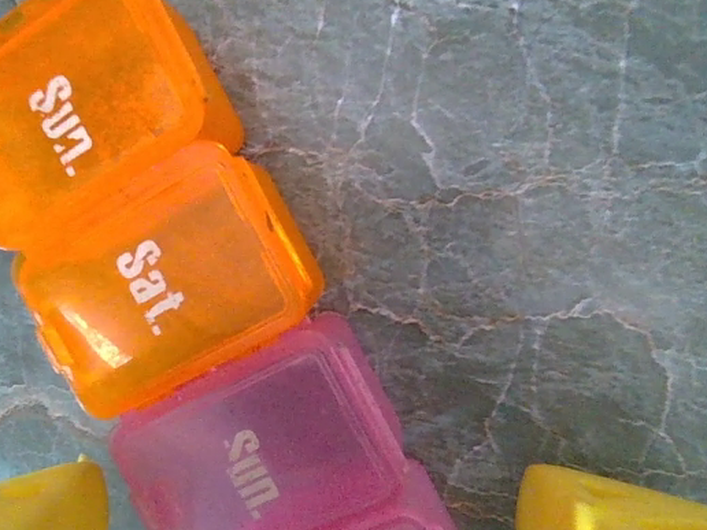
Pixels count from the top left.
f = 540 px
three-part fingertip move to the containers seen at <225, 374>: 13 mm left, 28 mm up, 6 mm back
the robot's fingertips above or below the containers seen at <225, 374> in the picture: below
